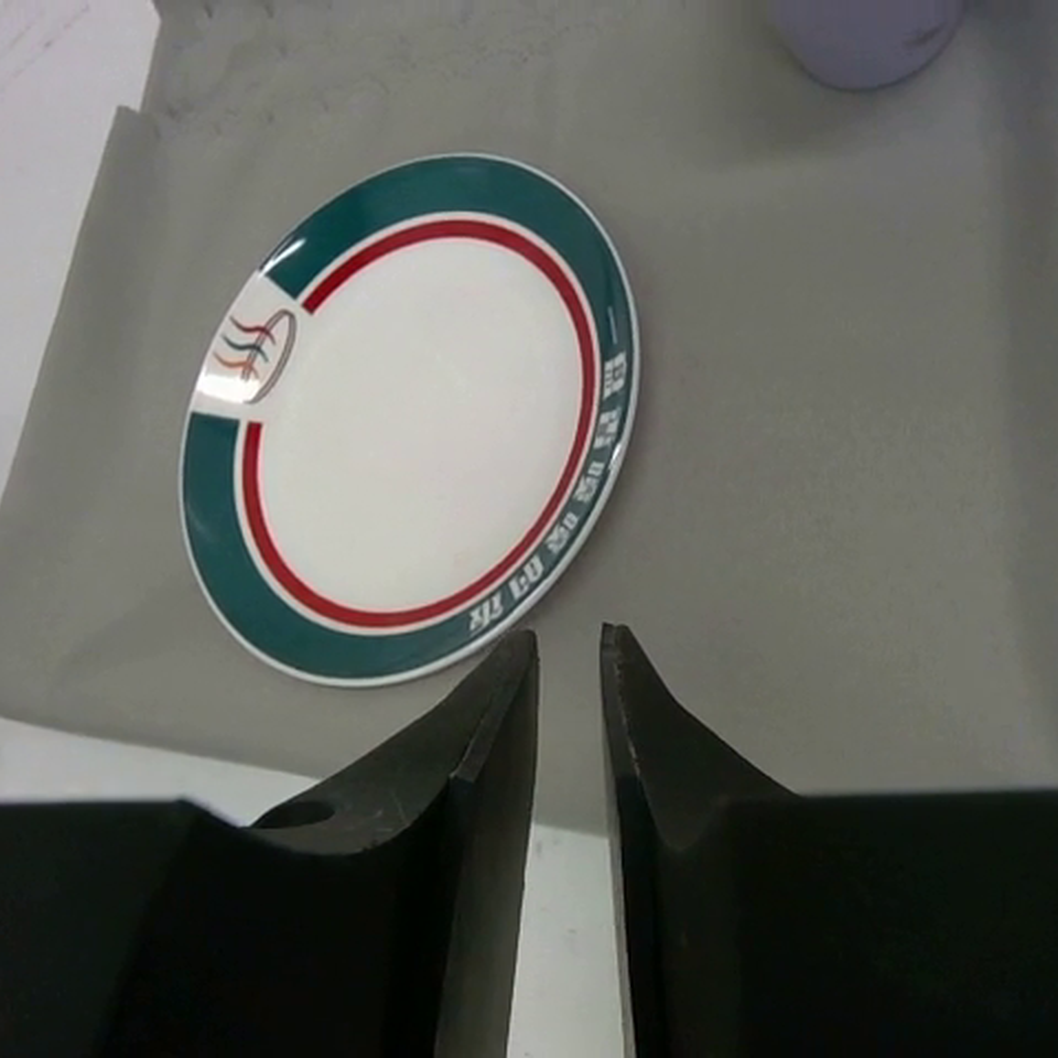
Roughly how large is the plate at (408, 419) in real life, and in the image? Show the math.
Actual size ≈ 19.9 cm
Opposite edges: (267, 662), (551, 179)
Size in the image = √((551 − 267)² + (662 − 179)²) = 560 px
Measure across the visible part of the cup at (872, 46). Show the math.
Actual size ≈ 4.9 cm
Opposite edges: (785, 46), (946, 46)
Size in the image = 946 − 785 = 161 px
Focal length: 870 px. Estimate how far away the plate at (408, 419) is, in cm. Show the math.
Depth = focal length × actual size ÷ size in the image = 870 × 19.9 ÷ 560 = 30.9 cm
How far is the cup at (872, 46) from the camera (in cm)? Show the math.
Depth = focal length × actual size ÷ size in the image = 870 × 4.9 ÷ 161 = 26.5 cm
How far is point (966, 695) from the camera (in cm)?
22.7
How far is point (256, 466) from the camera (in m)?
0.35
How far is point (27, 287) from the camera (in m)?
0.48
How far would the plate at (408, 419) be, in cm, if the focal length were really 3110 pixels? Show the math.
Depth = focal length × actual size ÷ size in the image = 3110 × 19.9 ÷ 560 = 110.5 cm
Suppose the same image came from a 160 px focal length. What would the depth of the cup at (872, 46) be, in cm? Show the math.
Depth = focal length × actual size ÷ size in the image = 160 × 4.9 ÷ 161 = 4.9 cm
